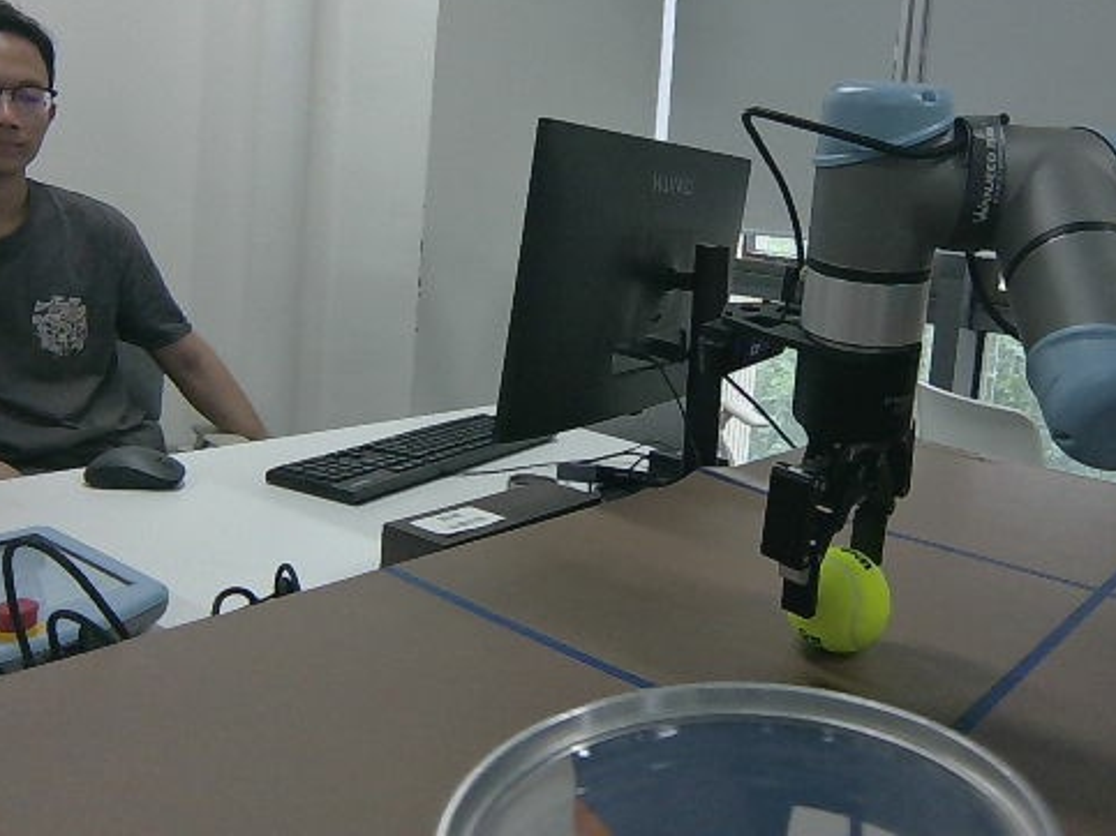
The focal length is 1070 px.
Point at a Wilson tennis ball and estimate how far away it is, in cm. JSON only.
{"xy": [851, 617], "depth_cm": 67.0}
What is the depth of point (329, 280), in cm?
255.5
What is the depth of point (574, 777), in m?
0.526
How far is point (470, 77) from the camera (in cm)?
244.6
